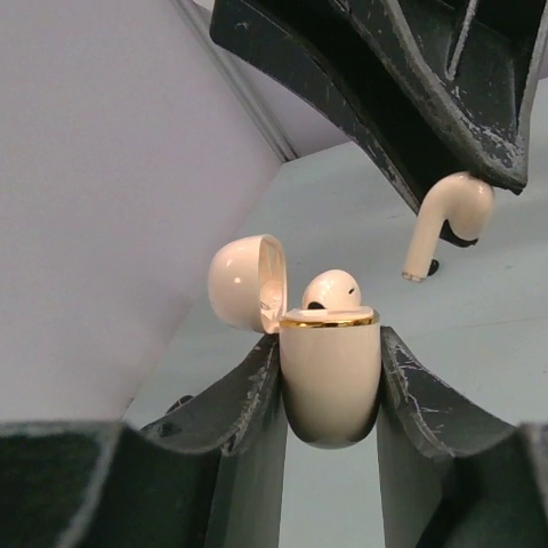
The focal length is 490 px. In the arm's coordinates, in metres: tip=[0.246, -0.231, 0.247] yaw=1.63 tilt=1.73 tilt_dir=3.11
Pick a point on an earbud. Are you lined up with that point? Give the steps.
Earbud: pixel (330, 293)
Spot straight below the gripper: below the image
Gap right in the image ≈ 0.012 m
Gap up in the image ≈ -0.011 m (measured parallel to the ground, though from here the point appears above the landing spot)
Image right, in the arm's axes = (cos(yaw), sin(yaw)) = (cos(1.63), sin(1.63)) = (-0.059, 0.998)
Image up, in the arm's axes = (-sin(yaw), cos(yaw)) = (-0.998, -0.059)
Move = gap right × image right + gap up × image up = 0.012 × (-0.059, 0.998) + (-0.011) × (-0.998, -0.059) = (0.010, 0.013) m
Goal = tip + move = (0.246, -0.231) + (0.010, 0.013) = (0.256, -0.218) m
Length of the move = √(0.010² + 0.013²) = 0.016 m
Lined up (within 0.02 m)? 0.016 < 0.02, so yes
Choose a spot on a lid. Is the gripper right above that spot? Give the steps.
Lid: pixel (247, 273)
Spot straight below the gripper: below the image
Gap right in the image ≈ 0.006 m
Gap up in the image ≈ -0.022 m (measured parallel to the ground, though from here the point appears above the landing spot)
Image right, in the arm's axes = (cos(yaw), sin(yaw)) = (cos(1.63), sin(1.63)) = (-0.059, 0.998)
Image up, in the arm's axes = (-sin(yaw), cos(yaw)) = (-0.998, -0.059)
Move = gap right × image right + gap up × image up = 0.006 × (-0.059, 0.998) + (-0.022) × (-0.998, -0.059) = (0.022, 0.007) m
Goal = tip + move = (0.246, -0.231) + (0.022, 0.007) = (0.268, -0.224) m
Length of the move = √(0.022² + 0.007²) = 0.023 m
Lined up (within 0.02 m)? 0.023 ≥ 0.02, so no
